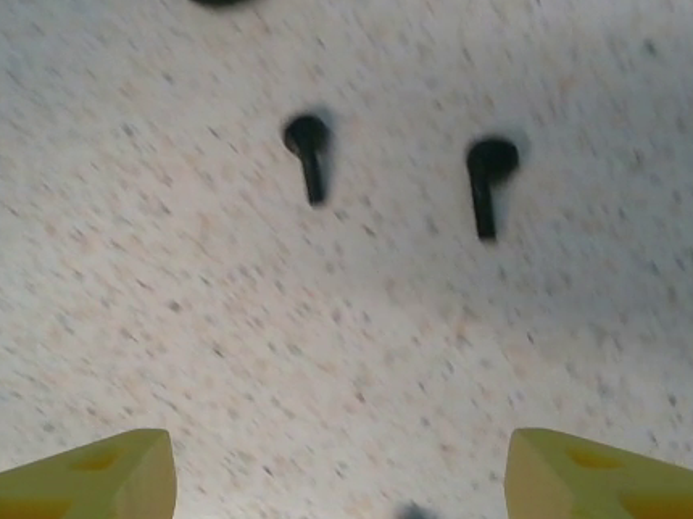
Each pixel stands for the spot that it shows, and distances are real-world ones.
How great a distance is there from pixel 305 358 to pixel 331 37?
11.5cm

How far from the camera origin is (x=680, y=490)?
0.239 feet

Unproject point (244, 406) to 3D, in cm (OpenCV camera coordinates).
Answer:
(-3.5, 5.0, 21.8)

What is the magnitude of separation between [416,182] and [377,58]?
0.05 meters

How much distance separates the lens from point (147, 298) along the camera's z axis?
0.771ft

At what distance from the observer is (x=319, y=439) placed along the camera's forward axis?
8.24 inches

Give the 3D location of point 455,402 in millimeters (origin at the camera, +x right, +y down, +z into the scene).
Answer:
(33, 44, 198)

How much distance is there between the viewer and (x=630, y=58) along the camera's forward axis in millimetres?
194

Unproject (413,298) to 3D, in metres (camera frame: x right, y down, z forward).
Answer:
(0.021, 0.013, 0.206)

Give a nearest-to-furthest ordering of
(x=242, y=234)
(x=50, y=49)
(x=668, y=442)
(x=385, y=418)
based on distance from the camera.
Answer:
(x=668, y=442) < (x=385, y=418) < (x=242, y=234) < (x=50, y=49)

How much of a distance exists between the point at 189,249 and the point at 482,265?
106mm

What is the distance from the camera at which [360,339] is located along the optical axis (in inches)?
8.24

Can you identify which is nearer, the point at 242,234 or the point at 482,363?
the point at 482,363

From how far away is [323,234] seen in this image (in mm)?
217

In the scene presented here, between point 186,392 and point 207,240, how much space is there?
5.5 centimetres

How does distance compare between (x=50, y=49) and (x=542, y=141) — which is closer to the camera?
(x=542, y=141)

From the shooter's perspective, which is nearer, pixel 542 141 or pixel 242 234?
pixel 542 141

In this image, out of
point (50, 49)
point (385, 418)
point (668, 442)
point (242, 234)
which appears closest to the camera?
point (668, 442)

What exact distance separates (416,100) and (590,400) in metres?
0.11

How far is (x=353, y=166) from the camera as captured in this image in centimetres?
21.7

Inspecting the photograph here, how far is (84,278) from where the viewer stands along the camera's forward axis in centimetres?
24.5

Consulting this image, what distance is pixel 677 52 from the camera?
0.19 meters

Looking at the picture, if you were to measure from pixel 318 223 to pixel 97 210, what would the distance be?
0.09m
